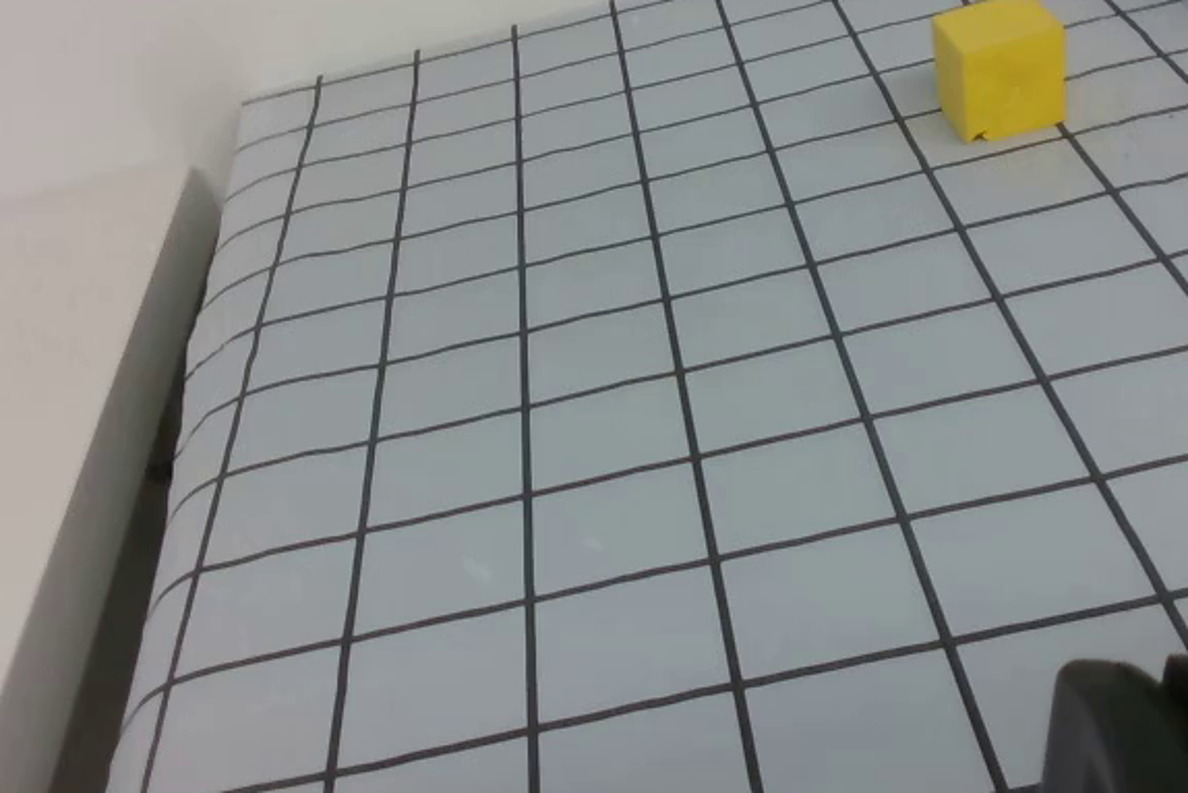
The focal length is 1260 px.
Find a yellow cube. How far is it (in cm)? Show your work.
Pixel: (998, 46)
Opposite edges: (995, 0), (1005, 135)
Size in the image = √((1005 − 995)² + (135 − 0)²) = 135 px
Physical size ≈ 4.9 cm
Depth = focal length × physical size / size in the image = 1260 × 4.9 / 135 = 45.7 cm
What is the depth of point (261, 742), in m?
0.317
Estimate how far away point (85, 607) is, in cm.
44.9
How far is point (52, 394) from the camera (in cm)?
51.4
